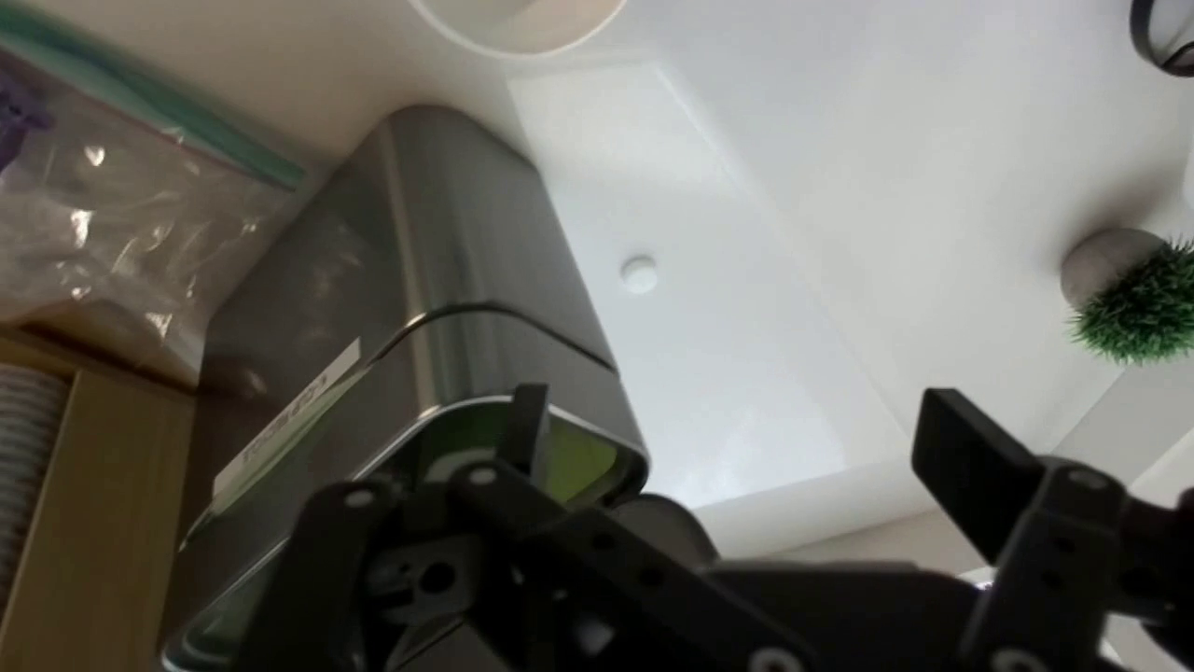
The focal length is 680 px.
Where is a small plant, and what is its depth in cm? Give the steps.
Position in the image: (1133, 323)
Edge pixels: (1133, 267), (1133, 364)
Span in the image = 364 - 267 = 97 px
Actual span: about 8.7 cm
Depth = focal length * actual span / span in the image = 680 * 8.7 / 97 = 61.0 cm
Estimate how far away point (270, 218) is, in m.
0.40
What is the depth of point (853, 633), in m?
0.08
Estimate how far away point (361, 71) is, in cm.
35.6
